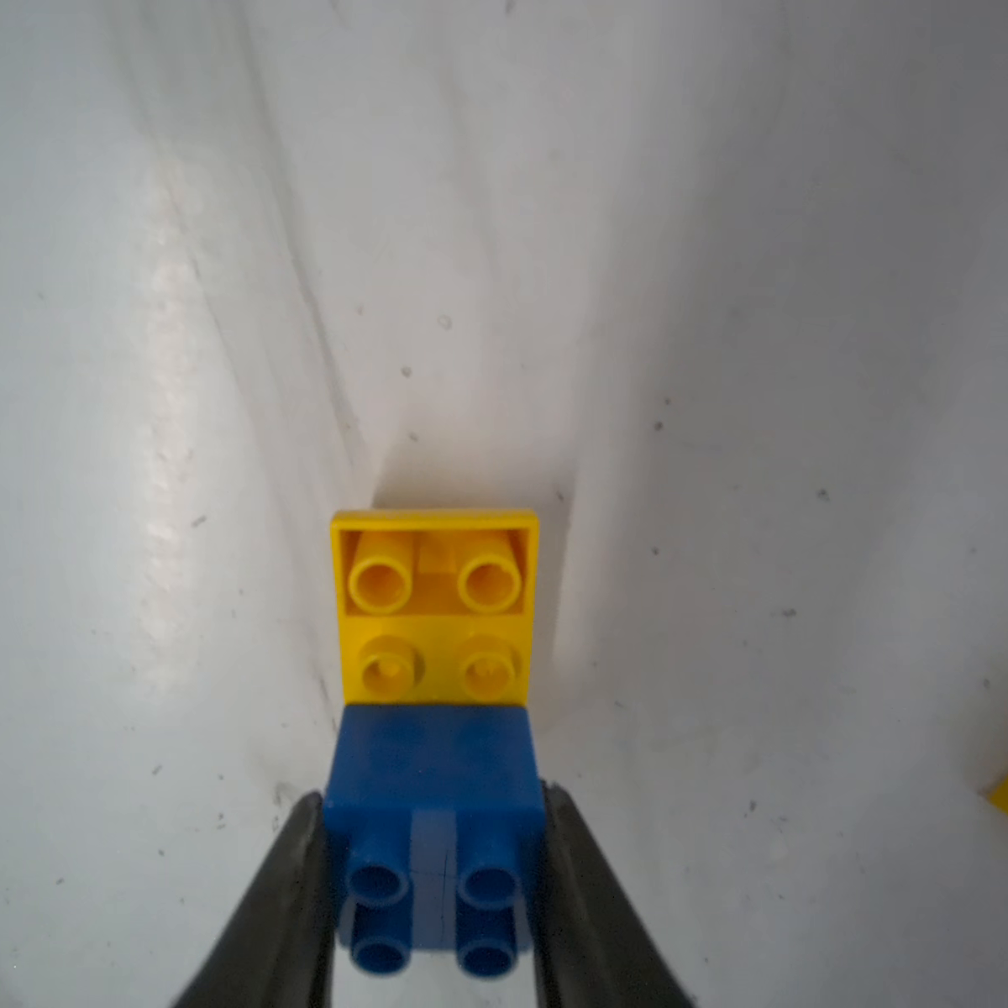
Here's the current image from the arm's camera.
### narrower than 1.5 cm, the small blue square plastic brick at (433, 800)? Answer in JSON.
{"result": false}

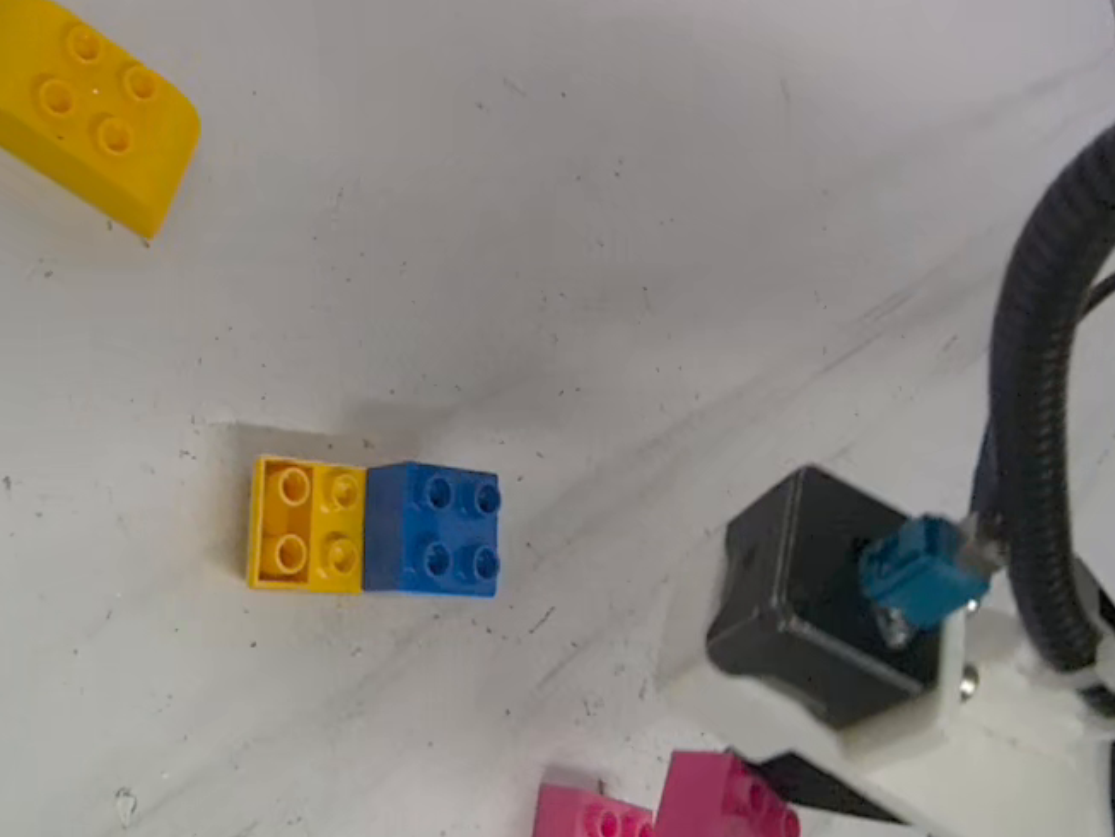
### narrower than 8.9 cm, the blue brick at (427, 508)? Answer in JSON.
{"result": true}

